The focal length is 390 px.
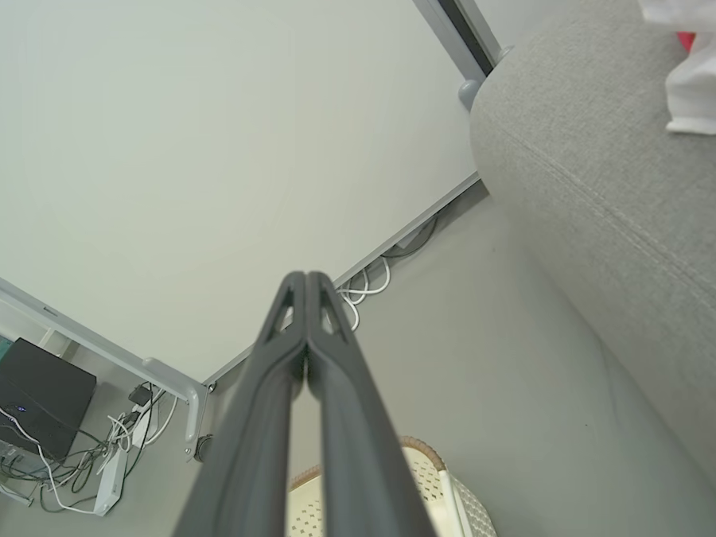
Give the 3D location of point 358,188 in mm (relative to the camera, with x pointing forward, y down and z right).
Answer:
(779, -159, -2)

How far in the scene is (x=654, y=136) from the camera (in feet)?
0.793

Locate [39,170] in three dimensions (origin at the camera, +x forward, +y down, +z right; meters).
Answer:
(0.637, -0.181, -0.587)

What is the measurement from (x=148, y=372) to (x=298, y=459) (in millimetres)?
489

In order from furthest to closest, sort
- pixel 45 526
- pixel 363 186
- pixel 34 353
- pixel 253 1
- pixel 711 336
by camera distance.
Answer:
pixel 34 353, pixel 45 526, pixel 363 186, pixel 253 1, pixel 711 336

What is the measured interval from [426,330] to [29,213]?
802 millimetres

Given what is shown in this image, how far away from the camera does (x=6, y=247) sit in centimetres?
70.4

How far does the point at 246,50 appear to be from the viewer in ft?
1.976

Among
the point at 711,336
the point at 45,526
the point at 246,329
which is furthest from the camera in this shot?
the point at 45,526

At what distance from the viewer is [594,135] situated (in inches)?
11.00

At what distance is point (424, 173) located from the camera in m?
0.788

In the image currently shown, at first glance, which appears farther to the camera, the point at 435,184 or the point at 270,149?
the point at 435,184

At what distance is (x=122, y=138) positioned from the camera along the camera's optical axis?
63.7 centimetres

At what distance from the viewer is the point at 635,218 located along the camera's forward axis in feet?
0.776

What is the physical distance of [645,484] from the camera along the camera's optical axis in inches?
16.89

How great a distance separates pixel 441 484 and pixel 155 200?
66.9cm

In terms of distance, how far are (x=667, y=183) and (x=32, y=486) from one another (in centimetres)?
247.7

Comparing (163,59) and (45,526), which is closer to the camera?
(163,59)

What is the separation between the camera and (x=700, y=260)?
0.660 ft

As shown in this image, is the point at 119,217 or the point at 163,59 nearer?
the point at 163,59

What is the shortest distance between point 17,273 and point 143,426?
2.386 ft

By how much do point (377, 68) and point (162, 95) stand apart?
1.205ft

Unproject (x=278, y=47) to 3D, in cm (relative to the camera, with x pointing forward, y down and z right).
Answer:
(60.9, -35.9, -13.0)
